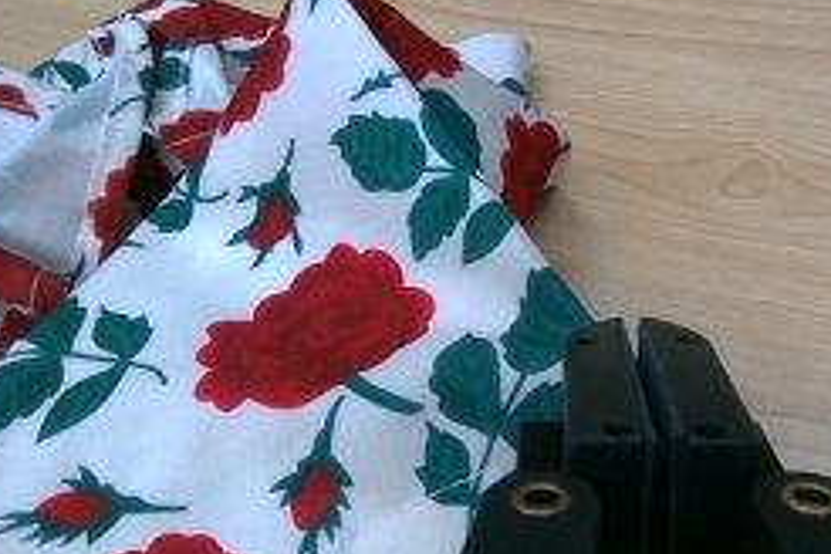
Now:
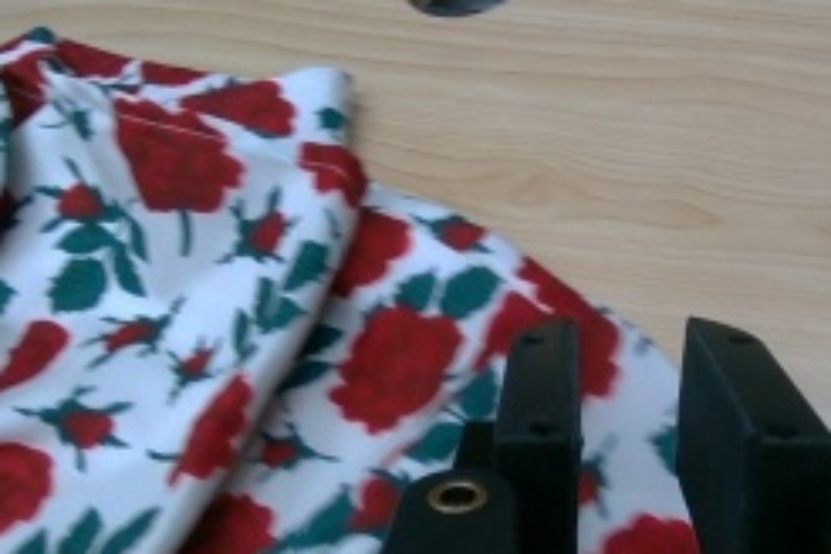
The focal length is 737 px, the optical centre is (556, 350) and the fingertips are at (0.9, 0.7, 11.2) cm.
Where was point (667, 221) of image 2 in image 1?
out of view
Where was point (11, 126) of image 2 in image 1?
[155, 81]
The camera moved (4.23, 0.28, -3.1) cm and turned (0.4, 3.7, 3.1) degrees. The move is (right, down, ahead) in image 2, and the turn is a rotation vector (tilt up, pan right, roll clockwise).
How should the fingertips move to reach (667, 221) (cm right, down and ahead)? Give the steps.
In image 1: out of view, so can't triangulate
Estimated depth ≈ 22.0 cm
Right of the camera = (x - centre x) * depth / focal length = (667 - 556) * 22.0 / 737 = 3.3 cm
Down from the camera = (y - centre y) * depth / focal length = (221 - 350) * 22.0 / 737 = -3.9 cm
From the fingertips = (right, down, depth) - fingertips = (3.3, -3.9, 22.0) - (0.9, 0.7, 11.2) = (2.4, -4.6, 10.8) cm
Is that point where the fingertips would close? no
